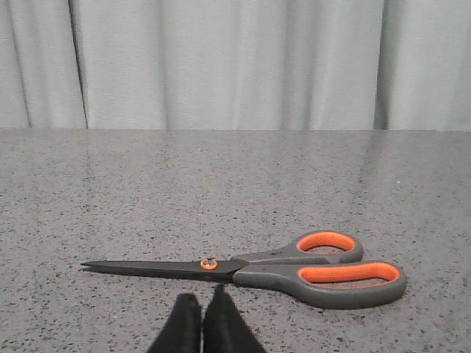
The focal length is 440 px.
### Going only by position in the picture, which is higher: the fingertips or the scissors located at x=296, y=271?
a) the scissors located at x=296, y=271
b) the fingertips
a

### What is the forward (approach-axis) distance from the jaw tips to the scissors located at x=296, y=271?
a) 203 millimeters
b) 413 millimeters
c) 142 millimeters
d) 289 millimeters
c

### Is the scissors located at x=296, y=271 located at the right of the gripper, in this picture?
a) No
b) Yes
b

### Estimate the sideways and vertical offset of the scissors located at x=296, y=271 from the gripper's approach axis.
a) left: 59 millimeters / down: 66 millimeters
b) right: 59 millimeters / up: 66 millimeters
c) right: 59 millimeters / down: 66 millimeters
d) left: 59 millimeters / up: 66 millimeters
c

